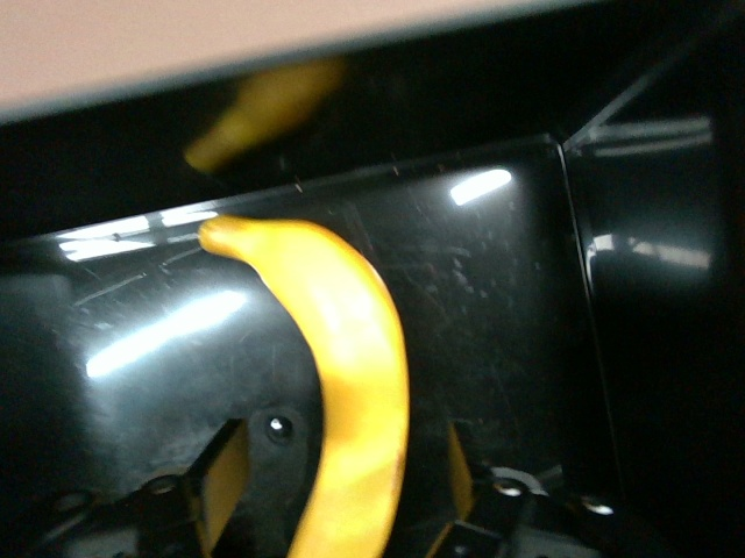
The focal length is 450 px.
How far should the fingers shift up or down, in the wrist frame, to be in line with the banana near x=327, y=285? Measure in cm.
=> 6.1 centimeters up.
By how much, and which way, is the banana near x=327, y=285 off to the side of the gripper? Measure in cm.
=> 0.8 centimeters to the left.
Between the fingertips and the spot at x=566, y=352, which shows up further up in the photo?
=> The spot at x=566, y=352.
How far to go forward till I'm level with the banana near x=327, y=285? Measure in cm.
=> 1.1 centimeters.
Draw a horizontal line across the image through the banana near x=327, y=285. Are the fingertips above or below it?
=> Below.
